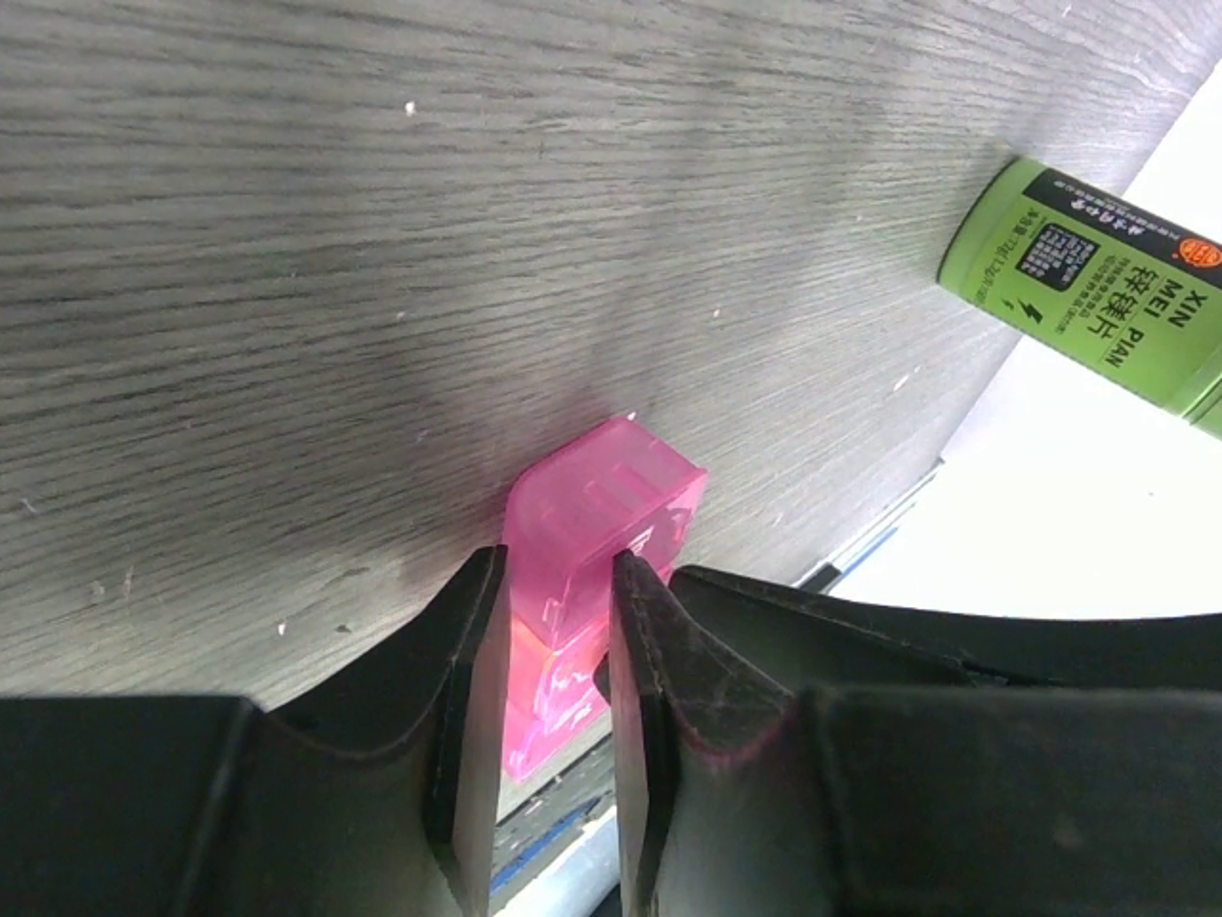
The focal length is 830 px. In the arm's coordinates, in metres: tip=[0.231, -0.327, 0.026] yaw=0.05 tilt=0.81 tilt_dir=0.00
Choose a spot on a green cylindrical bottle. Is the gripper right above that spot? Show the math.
Green cylindrical bottle: at (1217, 335)
Spot straight below the gripper: (548, 561)
Gap right in the picture ≈ 0.195 m
Gap up in the picture ≈ -0.030 m, after correcting for the viewing angle (in raw pixels, the point is above the landing spot)
Picture right, in the arm's axes = (cos(yaw), sin(yaw)) = (cos(0.05), sin(0.05)) = (0.999, 0.050)
Picture up, in the arm's axes = (-sin(yaw), cos(yaw)) = (-0.050, 0.999)
Move = gap right × picture right + gap up × picture up = 0.195 × (0.999, 0.050) + (-0.030) × (-0.050, 0.999) = (0.196, -0.020) m
New position = tip + move = (0.231, -0.327) + (0.196, -0.020) = (0.427, -0.347) m
Length of the move = √(0.196² + (-0.020)²) = 0.197 m
Lined up (within 0.02 m)? 0.197 ≥ 0.02, so no
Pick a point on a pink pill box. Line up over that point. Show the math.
Pink pill box: at (610, 497)
Spot straight below the gripper: (548, 561)
Gap right in the picture ≈ 0.012 m
Gap up in the picture ≈ 0.011 m
Picture right, in the arm's axes = (cos(yaw), sin(yaw)) = (cos(0.05), sin(0.05)) = (0.999, 0.050)
Picture up, in the arm's axes = (-sin(yaw), cos(yaw)) = (-0.050, 0.999)
Move = gap right × picture right + gap up × picture up = 0.012 × (0.999, 0.050) + 0.011 × (-0.050, 0.999) = (0.011, 0.012) m
New position = tip + move = (0.231, -0.327) + (0.011, 0.012) = (0.242, -0.315) m
Length of the move = √(0.011² + 0.012²) = 0.016 m
Lined up already (within 0.02 m)? 0.016 < 0.02, so yes
